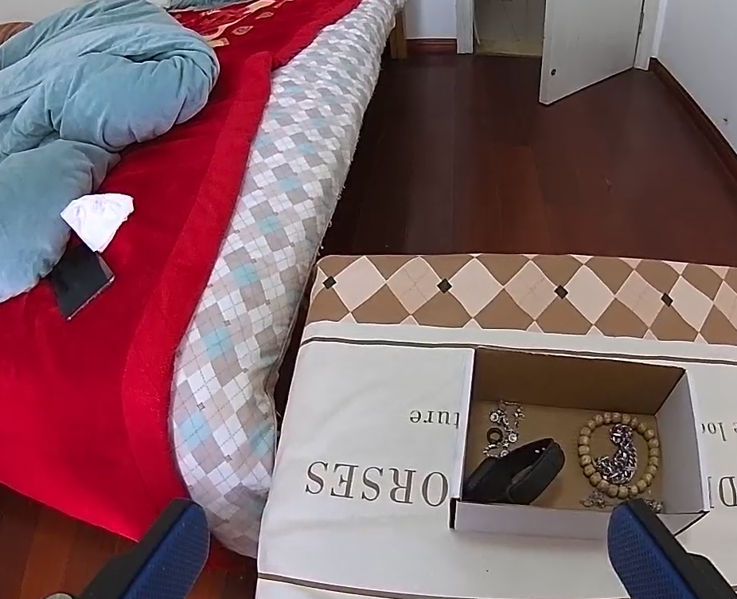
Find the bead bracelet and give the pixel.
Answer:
[619,456]

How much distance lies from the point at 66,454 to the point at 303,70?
0.771m

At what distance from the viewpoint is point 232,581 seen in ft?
2.384

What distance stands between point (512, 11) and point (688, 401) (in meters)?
3.071

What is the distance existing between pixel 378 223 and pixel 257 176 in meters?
0.672

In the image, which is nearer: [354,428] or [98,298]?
[354,428]

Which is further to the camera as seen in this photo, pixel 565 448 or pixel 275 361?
pixel 275 361

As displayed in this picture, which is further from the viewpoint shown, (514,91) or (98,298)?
(514,91)

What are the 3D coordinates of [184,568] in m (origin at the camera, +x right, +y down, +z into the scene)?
(-0.041, 0.057, 0.089)

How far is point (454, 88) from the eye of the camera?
1825 mm

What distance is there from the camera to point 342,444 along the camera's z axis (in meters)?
0.396

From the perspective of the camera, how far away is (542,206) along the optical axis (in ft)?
4.179

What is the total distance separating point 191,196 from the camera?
584 millimetres

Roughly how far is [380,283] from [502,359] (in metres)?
0.187

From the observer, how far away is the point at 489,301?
47.9 cm

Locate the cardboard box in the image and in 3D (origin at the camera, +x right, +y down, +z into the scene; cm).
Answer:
[530, 524], at (11.1, 15.3, 29.7)

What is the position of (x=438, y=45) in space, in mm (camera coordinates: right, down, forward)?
(307, -1224, 2104)

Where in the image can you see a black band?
(518, 472)

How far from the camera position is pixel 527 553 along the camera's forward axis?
0.313m

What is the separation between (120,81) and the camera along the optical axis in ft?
2.061
